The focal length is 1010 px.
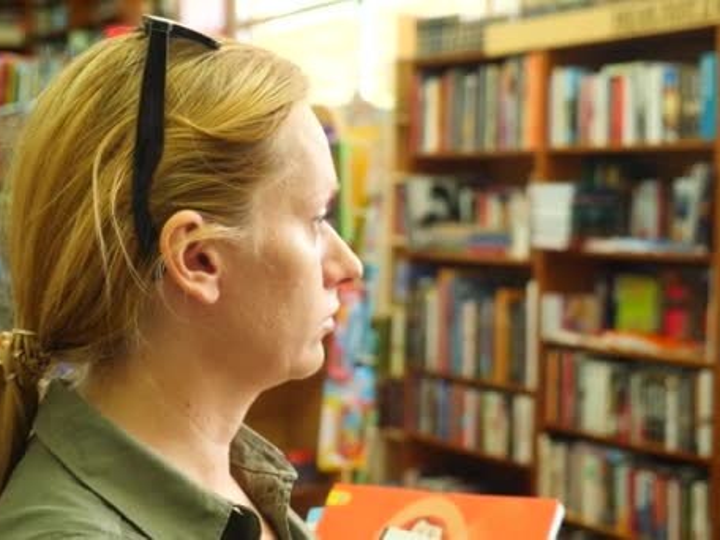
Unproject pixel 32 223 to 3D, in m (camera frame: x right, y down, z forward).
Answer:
(-0.27, -0.04, 0.82)

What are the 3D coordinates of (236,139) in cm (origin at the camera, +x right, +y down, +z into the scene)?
(-10, -11, 81)

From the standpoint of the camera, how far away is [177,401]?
2.75ft

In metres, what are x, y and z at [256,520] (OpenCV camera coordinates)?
(-0.09, 0.21, 0.83)

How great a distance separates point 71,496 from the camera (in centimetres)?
74

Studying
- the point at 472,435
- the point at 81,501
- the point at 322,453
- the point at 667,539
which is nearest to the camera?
the point at 81,501

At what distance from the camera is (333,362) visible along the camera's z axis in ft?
7.47

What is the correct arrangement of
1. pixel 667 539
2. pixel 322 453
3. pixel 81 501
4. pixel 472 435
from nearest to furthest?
1. pixel 81 501
2. pixel 322 453
3. pixel 667 539
4. pixel 472 435

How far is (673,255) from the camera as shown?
11.6 feet

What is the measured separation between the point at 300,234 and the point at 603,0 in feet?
10.6

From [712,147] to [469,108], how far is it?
1.24 metres

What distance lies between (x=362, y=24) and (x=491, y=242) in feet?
4.93

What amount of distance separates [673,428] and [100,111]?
3.14 m

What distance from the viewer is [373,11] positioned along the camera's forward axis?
16.7ft

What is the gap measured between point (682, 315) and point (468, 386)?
1.09m

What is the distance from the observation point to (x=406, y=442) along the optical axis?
471cm

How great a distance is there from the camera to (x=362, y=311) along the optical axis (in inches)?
93.6

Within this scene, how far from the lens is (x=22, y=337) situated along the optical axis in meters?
0.87

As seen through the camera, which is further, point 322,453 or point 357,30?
point 357,30

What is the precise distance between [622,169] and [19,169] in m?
3.45

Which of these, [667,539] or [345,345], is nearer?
[345,345]

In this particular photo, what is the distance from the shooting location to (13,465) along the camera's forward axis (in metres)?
0.86
